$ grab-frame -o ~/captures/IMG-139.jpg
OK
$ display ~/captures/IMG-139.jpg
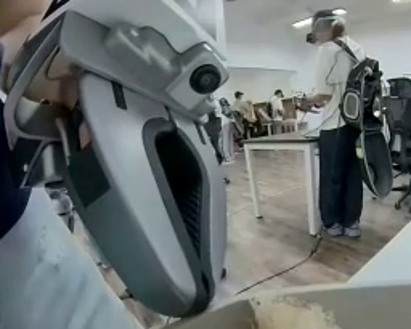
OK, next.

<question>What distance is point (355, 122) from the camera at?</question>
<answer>The camera is 1.3 m from point (355, 122).</answer>
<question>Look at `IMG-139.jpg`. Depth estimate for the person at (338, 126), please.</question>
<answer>Estimated at 1.5 m.</answer>
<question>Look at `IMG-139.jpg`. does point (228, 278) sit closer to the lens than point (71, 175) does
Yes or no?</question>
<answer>No</answer>
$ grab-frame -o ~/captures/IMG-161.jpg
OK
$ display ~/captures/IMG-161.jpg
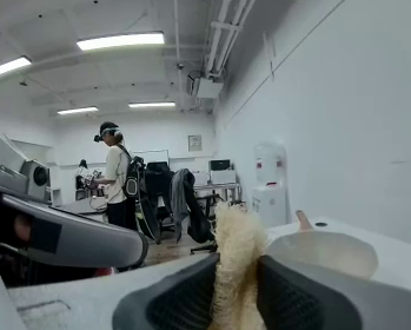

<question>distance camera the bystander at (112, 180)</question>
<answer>Approximately 1.7 m.</answer>
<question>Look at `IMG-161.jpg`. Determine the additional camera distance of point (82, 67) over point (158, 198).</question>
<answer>Point (82, 67) is farther by 1.0 m.</answer>
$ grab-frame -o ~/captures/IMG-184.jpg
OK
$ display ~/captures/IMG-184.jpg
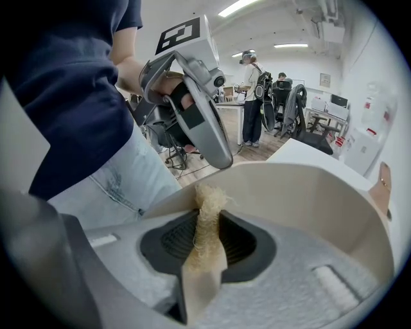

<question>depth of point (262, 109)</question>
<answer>Somewhere near 1.3 m.</answer>
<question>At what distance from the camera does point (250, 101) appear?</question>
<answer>Its depth is about 1.3 m.</answer>
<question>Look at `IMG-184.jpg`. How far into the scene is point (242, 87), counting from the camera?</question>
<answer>It's roughly 1.3 m from the lens.</answer>
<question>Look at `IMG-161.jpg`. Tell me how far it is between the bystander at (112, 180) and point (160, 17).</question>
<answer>I get 2.7 m.</answer>
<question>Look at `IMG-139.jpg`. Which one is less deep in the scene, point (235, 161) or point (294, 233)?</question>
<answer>Point (294, 233) is closest.</answer>
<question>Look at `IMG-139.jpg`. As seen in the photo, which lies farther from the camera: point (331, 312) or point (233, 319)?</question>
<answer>Point (233, 319) is the more distant one.</answer>
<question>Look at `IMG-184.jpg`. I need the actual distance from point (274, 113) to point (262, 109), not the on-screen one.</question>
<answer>~0.3 m</answer>
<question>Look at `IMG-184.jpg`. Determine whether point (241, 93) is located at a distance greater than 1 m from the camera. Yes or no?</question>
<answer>Yes</answer>
